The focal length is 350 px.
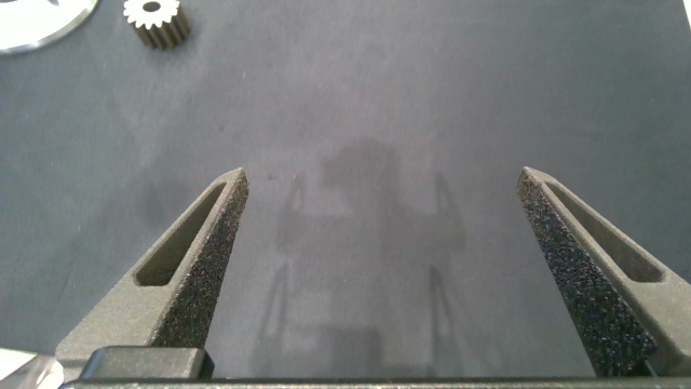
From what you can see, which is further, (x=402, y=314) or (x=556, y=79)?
(x=556, y=79)

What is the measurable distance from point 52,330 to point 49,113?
161mm

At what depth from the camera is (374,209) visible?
25.4cm

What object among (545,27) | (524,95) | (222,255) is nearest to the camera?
(222,255)

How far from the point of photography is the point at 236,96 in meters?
0.280

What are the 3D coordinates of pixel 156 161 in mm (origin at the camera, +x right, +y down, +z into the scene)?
(-144, -25, 258)

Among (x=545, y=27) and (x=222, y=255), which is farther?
(x=545, y=27)

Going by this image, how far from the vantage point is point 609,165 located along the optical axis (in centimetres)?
27.6

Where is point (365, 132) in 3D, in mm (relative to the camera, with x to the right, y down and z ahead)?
(12, -49, 274)

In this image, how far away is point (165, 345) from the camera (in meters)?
0.070

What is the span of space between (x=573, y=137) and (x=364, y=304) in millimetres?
215

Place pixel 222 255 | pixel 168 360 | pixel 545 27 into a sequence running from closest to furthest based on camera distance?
pixel 168 360, pixel 222 255, pixel 545 27

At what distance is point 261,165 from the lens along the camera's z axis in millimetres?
261

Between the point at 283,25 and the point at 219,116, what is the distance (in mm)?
103

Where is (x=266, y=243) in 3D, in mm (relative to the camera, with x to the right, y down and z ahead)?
(-58, 34, 242)

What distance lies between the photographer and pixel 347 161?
10.45 inches

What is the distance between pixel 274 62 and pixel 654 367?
11.60 inches

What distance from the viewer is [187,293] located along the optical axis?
7.9 centimetres

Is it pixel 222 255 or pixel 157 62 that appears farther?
pixel 157 62

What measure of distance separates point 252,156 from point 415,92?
0.141m

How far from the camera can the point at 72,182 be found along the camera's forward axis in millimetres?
250

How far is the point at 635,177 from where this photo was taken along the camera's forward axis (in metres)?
0.273

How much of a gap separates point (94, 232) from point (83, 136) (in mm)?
78
